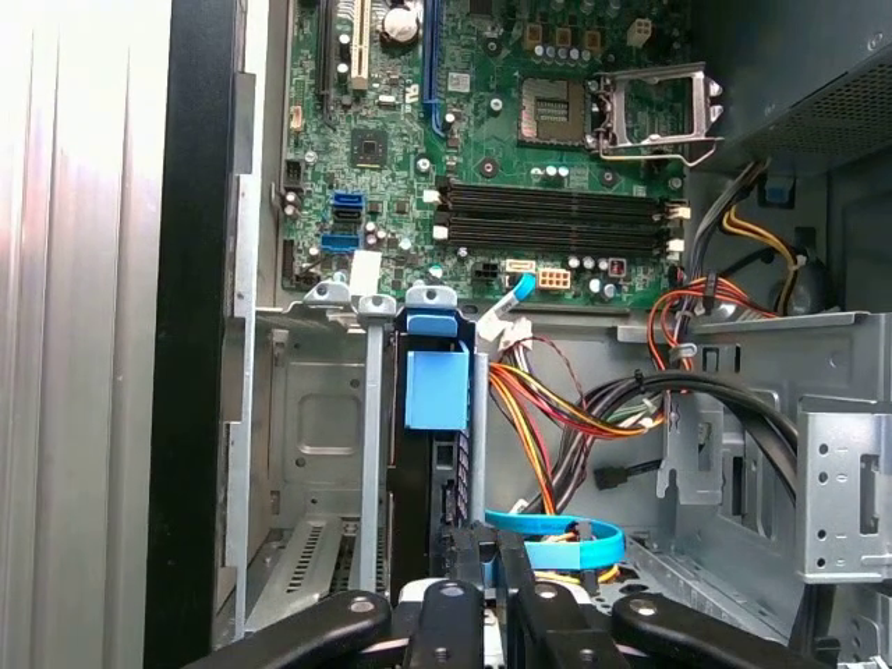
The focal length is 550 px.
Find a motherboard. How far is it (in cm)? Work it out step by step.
Position in the image: (448, 160)
Edges: (285, 154), (668, 154)
Apparent size = 668 - 285 = 383 px
Physical size ≈ 22.6 cm
Distance from the camera = focal length · physical size / apparent size = 550 · 22.6 / 383 = 32.5 cm
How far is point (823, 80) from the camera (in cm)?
24.5
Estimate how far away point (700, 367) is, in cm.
32.0
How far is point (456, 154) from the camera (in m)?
0.327
